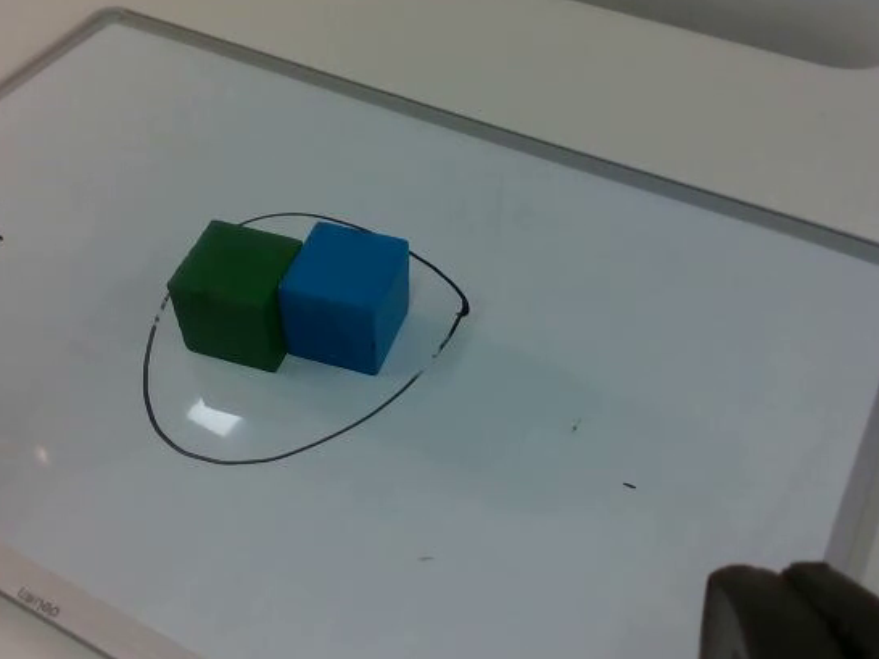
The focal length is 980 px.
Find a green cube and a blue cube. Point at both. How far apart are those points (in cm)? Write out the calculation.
Green cube: pixel (222, 290), depth ≈ 45.8 cm
Blue cube: pixel (345, 284), depth ≈ 45.9 cm
Offset across the image ≈ 5.7 cm
Depth offset = 45.9 - 45.8 = 0.1 cm
Total distance = √(offset across the image² + depth offset²) = √(5.7² + 0.1²) = 5.7 cm
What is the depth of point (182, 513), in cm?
44.1
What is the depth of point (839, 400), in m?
0.479
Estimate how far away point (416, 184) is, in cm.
59.1
